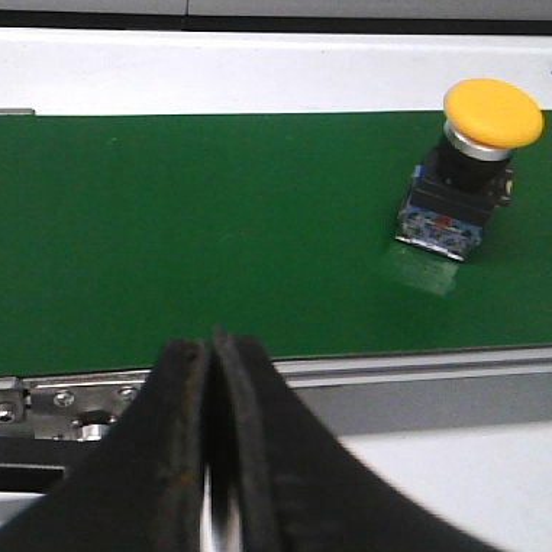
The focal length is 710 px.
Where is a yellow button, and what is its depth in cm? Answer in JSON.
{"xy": [491, 112], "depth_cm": 28.4}
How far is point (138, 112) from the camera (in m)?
0.479
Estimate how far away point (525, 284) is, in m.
0.316
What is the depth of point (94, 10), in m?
0.537
